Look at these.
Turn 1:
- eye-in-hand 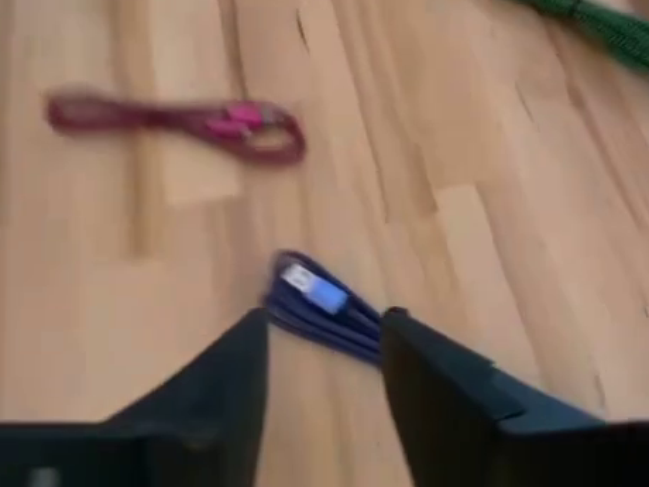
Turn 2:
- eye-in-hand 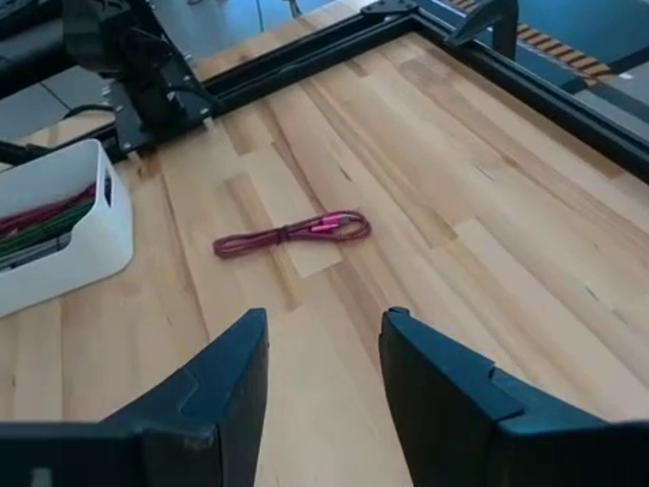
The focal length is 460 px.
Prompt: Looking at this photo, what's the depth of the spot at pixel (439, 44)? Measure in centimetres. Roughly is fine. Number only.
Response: 60

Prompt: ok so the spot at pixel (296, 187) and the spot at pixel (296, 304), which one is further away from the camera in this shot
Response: spot at pixel (296, 187)

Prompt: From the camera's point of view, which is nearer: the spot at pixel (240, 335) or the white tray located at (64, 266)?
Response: spot at pixel (240, 335)

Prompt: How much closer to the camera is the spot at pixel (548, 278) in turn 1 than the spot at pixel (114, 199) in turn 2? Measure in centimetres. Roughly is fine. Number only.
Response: 23

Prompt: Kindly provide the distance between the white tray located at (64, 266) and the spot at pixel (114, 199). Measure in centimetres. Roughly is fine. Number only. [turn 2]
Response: 8

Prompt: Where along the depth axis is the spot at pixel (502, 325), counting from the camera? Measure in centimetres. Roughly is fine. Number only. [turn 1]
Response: 22

